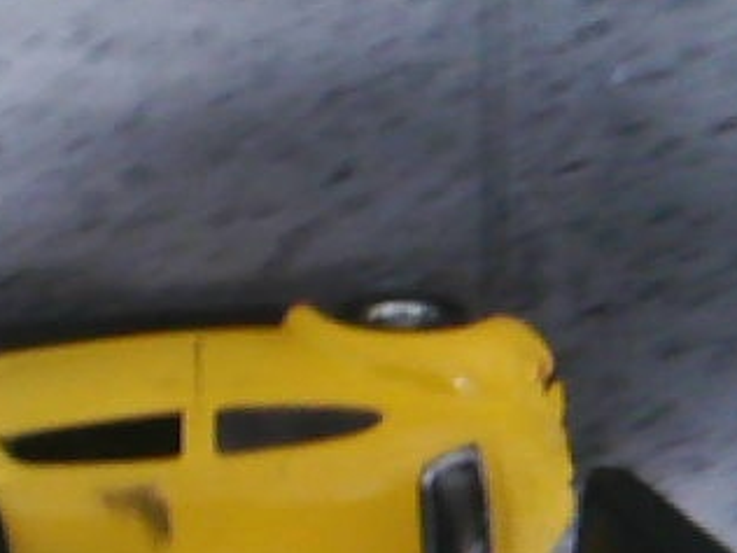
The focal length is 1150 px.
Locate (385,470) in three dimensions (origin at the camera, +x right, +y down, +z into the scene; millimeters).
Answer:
(2, 19, 115)

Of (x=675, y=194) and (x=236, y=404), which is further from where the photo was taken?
(x=675, y=194)

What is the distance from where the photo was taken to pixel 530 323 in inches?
6.17

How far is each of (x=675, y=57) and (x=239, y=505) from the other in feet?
0.271

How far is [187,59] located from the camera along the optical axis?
14.1 centimetres

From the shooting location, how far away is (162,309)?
14.8 centimetres

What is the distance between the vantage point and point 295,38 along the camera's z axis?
0.466ft

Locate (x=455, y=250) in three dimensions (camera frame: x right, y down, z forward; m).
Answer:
(0.011, -0.003, 0.153)

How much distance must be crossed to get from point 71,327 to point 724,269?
87mm

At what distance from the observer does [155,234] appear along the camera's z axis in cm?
14.5

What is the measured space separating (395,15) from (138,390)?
0.057 meters

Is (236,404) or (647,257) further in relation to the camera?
(647,257)

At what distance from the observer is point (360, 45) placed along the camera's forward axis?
14.4cm

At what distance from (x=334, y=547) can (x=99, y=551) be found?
2.3 cm

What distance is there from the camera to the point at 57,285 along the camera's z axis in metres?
0.145

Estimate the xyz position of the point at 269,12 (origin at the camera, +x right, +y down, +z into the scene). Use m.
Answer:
(-0.012, -0.033, 0.141)

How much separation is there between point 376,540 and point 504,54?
0.066 meters

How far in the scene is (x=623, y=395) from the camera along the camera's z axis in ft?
0.531

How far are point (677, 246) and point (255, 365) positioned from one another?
2.51 inches

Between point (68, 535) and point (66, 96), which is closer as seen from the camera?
point (68, 535)

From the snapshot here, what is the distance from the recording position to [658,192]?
15.5 centimetres
